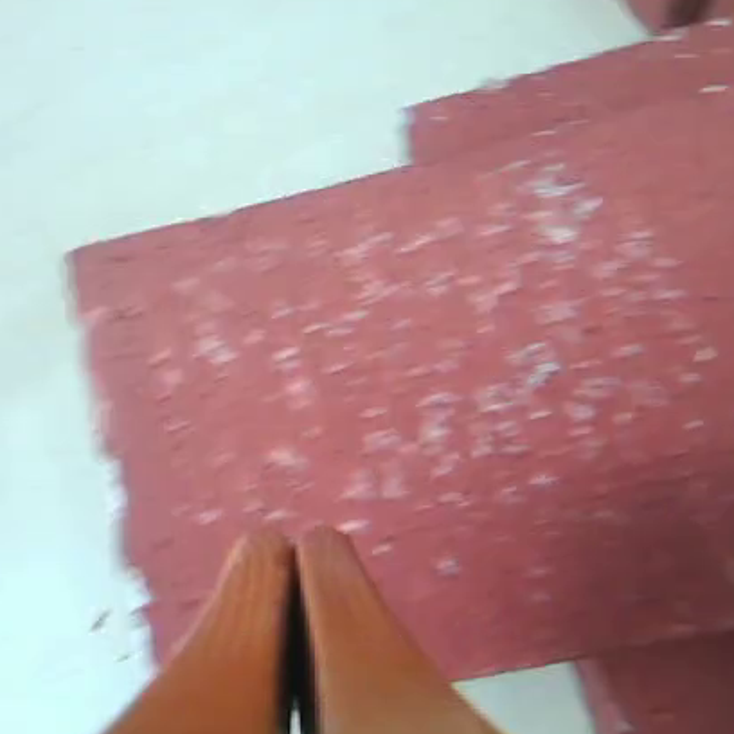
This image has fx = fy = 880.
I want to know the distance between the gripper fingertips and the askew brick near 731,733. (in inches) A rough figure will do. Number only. 6
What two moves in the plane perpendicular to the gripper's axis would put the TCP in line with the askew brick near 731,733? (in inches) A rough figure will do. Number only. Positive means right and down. (4, 3)
